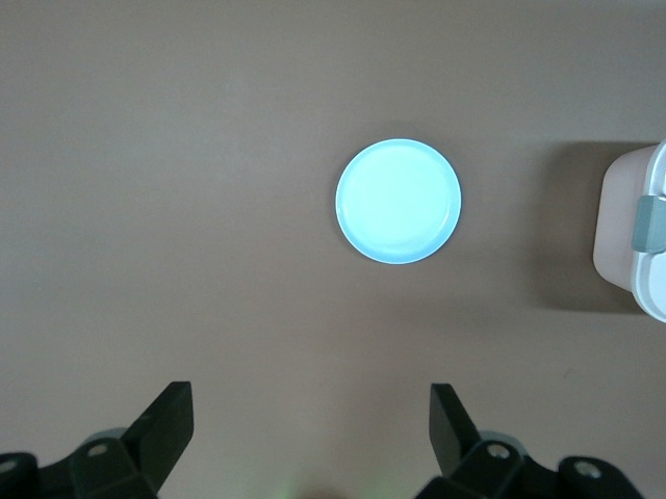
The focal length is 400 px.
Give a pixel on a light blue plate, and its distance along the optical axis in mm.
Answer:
(398,202), 614 mm

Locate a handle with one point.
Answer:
(651, 225)

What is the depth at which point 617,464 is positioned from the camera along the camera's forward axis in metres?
0.663

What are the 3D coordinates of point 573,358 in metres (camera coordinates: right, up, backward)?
(0.381, -0.167, -0.641)

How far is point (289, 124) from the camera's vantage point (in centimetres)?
61.2

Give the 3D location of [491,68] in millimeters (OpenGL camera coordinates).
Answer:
(227, 272, -584)

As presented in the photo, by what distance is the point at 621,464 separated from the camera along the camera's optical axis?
2.174 ft

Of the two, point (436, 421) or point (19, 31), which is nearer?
point (436, 421)

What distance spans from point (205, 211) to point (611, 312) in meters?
0.659

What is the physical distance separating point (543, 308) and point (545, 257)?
81 mm

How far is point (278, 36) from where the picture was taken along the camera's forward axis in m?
0.595

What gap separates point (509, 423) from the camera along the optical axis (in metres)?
0.664

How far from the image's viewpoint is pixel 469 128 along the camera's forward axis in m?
0.598

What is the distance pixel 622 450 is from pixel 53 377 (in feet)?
3.191

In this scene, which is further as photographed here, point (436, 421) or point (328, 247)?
point (328, 247)

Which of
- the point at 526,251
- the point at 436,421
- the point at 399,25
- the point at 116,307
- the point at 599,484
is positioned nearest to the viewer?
the point at 599,484

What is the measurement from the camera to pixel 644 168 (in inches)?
18.83

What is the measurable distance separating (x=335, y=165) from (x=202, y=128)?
21.4 cm

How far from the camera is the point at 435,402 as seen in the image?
0.146 metres
